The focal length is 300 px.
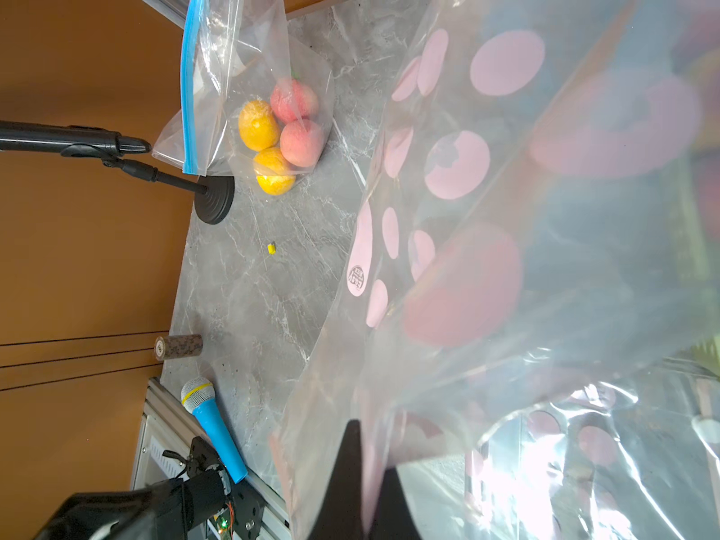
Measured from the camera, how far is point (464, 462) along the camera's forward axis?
31.4 centimetres

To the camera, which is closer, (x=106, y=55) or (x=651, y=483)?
(x=651, y=483)

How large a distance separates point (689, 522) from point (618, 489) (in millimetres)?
41

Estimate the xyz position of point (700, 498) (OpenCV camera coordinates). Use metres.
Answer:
(0.252, 0.158, 0.224)

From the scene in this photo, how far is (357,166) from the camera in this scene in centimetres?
42.0

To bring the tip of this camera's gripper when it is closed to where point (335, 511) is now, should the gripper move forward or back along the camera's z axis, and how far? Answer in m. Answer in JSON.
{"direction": "back", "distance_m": 0.033}

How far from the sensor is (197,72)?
30.7 centimetres

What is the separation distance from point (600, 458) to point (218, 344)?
0.56 metres

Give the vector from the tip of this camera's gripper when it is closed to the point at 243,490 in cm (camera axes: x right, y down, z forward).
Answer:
(-18.7, 27.6, 39.2)

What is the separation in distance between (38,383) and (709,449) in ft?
2.91

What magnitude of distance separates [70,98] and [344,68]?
1.508 feet

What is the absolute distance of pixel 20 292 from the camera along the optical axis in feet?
1.65

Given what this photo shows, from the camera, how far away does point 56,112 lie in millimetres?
493

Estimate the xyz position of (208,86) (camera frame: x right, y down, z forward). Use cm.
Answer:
(-15.7, -17.7, 31.2)

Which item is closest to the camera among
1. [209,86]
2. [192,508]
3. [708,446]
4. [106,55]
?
[708,446]

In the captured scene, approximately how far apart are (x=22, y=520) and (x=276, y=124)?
795mm

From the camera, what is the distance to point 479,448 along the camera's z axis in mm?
307

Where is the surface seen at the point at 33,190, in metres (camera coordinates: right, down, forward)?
(-0.522, -0.119, 0.490)

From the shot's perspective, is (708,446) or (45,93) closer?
(708,446)

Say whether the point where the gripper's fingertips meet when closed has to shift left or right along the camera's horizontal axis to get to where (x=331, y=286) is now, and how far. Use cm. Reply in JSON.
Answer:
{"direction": "left", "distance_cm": 4.3}

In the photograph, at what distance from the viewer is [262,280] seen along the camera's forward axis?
511 millimetres

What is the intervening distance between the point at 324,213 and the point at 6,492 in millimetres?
713

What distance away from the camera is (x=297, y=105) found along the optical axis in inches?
16.35

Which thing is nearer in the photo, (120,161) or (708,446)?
(708,446)

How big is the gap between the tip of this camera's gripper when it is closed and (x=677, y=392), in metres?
0.28

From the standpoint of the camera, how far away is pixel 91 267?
1.863 ft

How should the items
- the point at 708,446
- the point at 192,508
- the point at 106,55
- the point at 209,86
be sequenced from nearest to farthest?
the point at 708,446 → the point at 209,86 → the point at 192,508 → the point at 106,55
